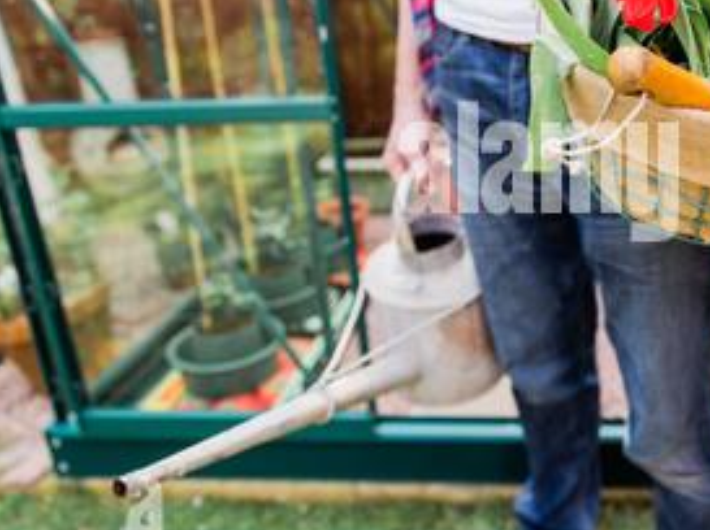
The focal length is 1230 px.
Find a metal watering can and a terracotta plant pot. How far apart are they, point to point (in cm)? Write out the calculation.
Metal watering can: pixel (404, 344), depth ≈ 168.2 cm
Terracotta plant pot: pixel (81, 328), depth ≈ 240.4 cm
Gap across the image ≈ 71.4 cm
Depth gap = 240.4 - 168.2 = 72.2 cm
Distance = √(gap across the image² + depth gap²) = √(71.4² + 72.2²) = 101.5 cm
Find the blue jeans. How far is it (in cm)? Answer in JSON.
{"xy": [560, 336], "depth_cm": 161.0}
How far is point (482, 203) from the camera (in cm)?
151.0
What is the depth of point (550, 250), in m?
1.532
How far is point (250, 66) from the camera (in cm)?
255.6
